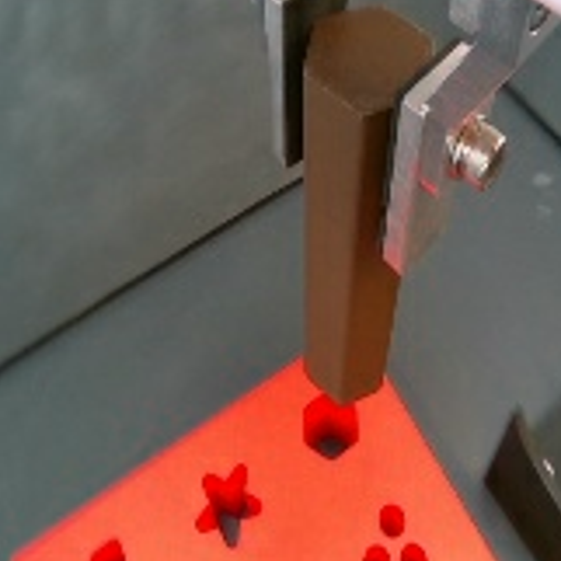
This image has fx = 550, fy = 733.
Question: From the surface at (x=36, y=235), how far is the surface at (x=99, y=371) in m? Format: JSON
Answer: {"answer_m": 0.090}

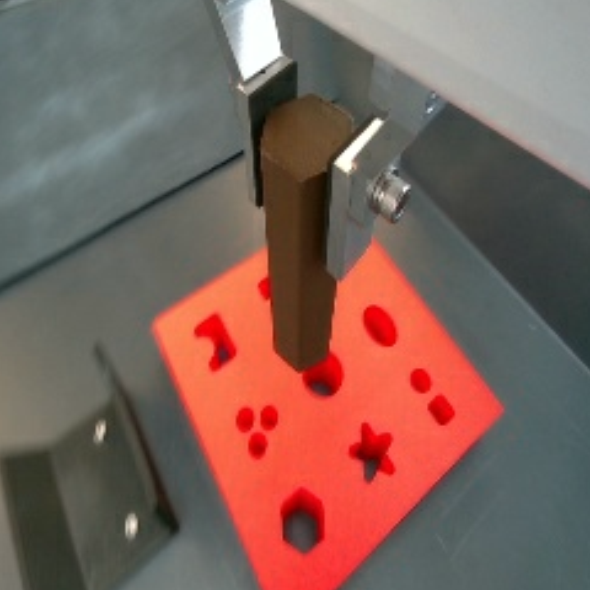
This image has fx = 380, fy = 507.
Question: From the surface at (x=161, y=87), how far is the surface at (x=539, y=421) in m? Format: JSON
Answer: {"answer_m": 0.516}

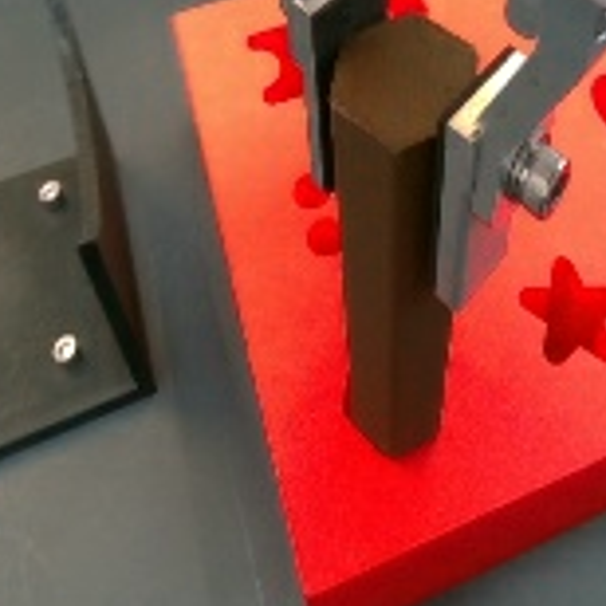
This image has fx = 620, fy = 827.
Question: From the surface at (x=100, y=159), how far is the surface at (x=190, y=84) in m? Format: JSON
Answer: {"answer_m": 0.047}

